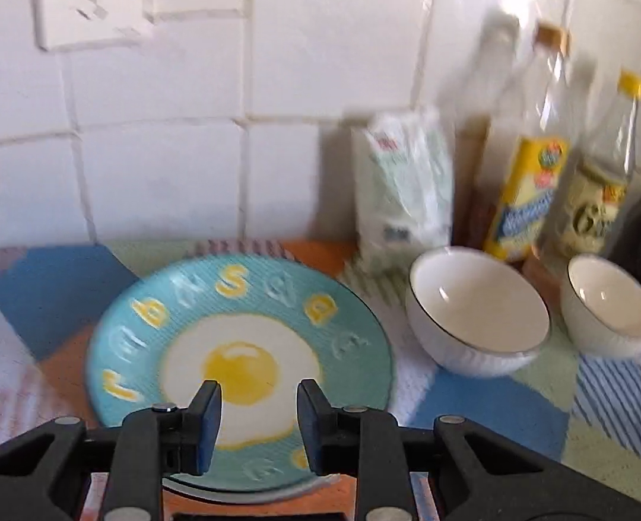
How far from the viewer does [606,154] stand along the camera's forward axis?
386 mm

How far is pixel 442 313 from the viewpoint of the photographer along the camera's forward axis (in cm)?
35.3

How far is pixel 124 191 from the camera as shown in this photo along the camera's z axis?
1.225ft

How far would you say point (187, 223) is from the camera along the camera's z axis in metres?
0.408

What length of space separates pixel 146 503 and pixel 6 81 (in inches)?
14.71

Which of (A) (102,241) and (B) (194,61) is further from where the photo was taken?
(A) (102,241)

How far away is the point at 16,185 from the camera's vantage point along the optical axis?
33.8 centimetres

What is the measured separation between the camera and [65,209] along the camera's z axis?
0.366 metres

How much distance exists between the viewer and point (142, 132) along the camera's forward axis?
343mm

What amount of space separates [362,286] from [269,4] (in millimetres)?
254

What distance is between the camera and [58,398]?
0.852 feet

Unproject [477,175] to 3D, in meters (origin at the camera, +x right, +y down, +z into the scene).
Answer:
(0.154, -0.083, 0.408)

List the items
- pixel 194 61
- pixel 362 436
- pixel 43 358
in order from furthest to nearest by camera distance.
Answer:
pixel 194 61, pixel 43 358, pixel 362 436

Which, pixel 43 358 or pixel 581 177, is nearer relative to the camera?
pixel 43 358

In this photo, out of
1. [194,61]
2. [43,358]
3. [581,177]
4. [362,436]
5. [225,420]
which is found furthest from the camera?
[581,177]

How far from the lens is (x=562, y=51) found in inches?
12.29

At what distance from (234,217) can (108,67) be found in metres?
0.183

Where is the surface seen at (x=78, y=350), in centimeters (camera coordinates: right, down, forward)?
(-18.3, 6.7, 29.6)

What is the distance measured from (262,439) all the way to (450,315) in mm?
188

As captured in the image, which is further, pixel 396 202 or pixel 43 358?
pixel 396 202

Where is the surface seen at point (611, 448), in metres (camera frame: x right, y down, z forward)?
(0.249, 0.146, 0.286)

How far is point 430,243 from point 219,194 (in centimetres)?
19.9

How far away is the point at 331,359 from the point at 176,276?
0.432ft
